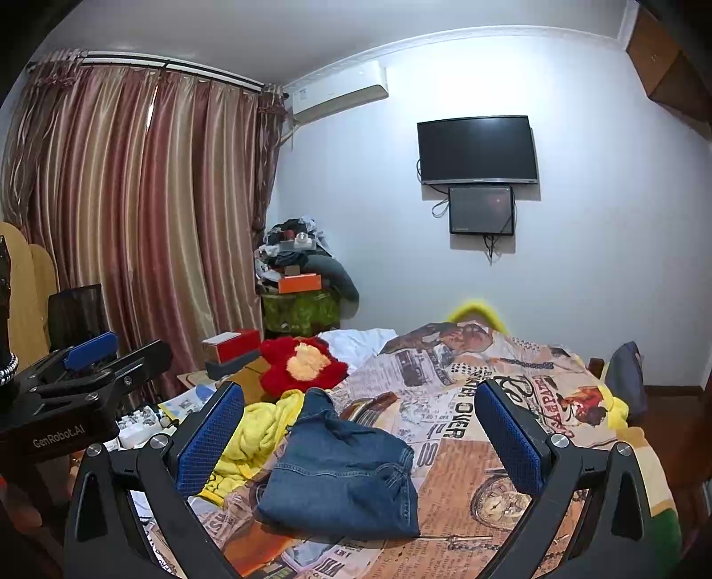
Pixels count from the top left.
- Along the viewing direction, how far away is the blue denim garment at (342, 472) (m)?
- Around 0.38 metres
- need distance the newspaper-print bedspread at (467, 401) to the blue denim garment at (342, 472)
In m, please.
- Around 0.34 metres
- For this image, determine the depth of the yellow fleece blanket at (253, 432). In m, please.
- Around 0.50 metres
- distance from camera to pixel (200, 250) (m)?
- Around 1.69 metres
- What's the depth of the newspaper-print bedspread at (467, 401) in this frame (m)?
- Around 0.57 metres
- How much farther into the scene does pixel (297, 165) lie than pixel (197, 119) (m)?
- Around 0.71 metres
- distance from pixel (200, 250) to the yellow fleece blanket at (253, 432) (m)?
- Around 1.62 metres
